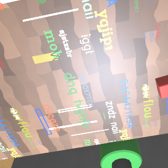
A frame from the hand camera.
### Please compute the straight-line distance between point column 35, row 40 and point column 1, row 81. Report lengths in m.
~0.095 meters

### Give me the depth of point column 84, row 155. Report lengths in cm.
It's 60.7 centimeters away.

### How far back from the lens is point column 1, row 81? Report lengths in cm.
Its depth is about 34.1 centimeters.

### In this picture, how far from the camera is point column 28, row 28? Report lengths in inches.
Looks like 11.3 inches.

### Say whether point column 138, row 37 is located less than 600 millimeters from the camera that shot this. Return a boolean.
true

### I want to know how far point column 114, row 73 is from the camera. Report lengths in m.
The camera is 0.326 meters from point column 114, row 73.

